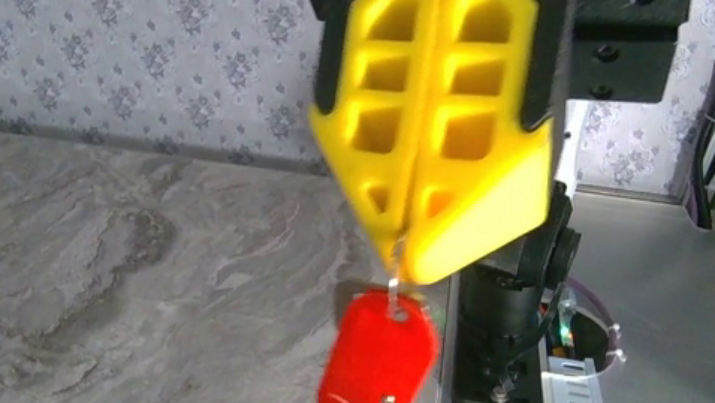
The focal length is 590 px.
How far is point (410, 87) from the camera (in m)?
0.119
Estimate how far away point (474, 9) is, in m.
0.119
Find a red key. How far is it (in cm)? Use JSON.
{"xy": [385, 354], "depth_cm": 11.8}
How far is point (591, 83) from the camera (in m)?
0.164
